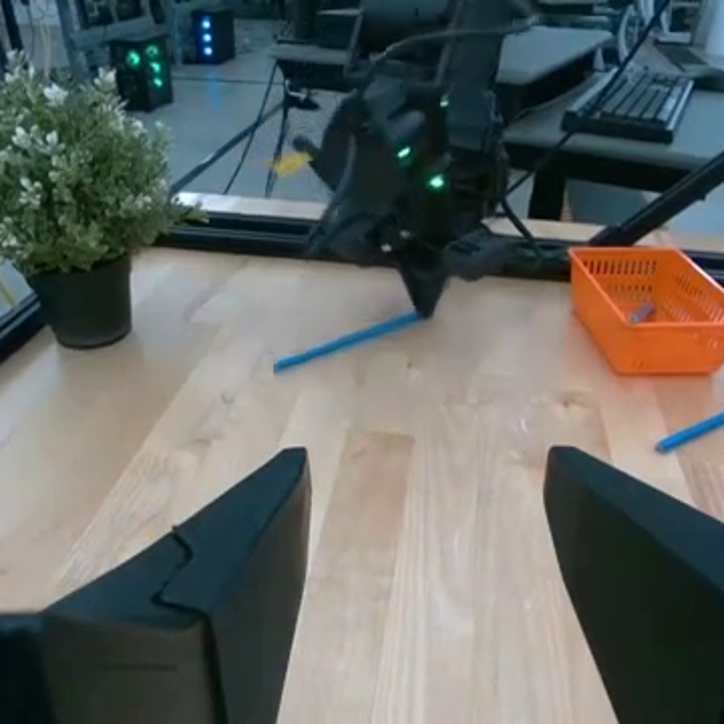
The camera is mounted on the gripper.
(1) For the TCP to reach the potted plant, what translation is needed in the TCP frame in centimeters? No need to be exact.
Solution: left: 23 centimeters, up: 1 centimeter, forward: 36 centimeters
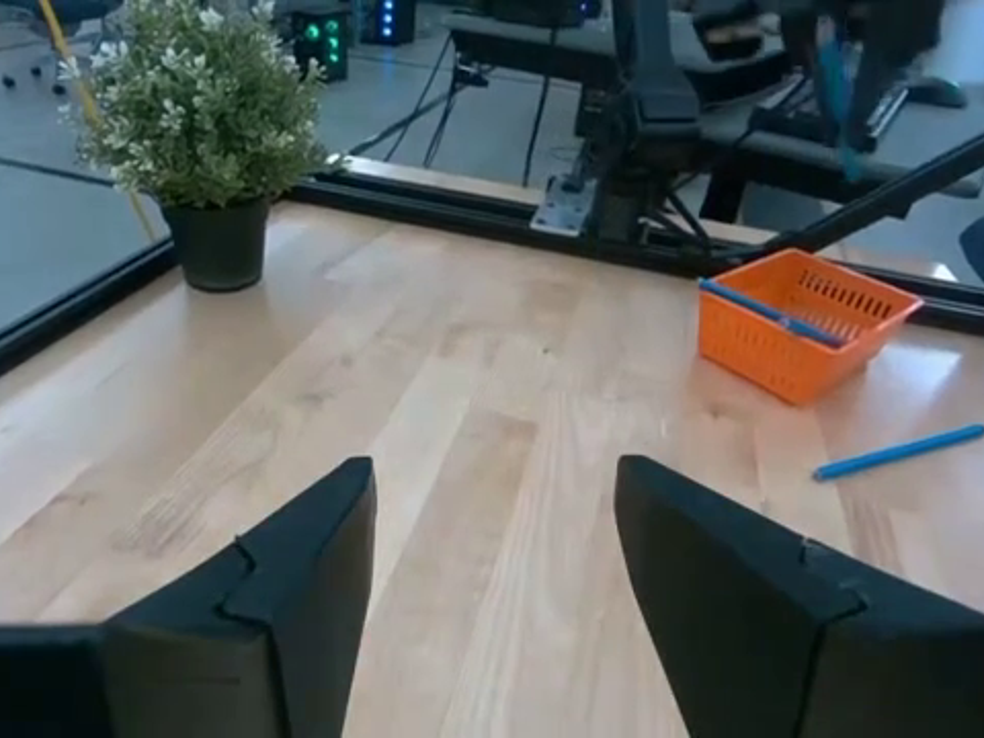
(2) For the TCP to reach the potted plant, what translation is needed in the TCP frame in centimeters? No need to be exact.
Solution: left: 17 centimeters, up: 5 centimeters, forward: 37 centimeters
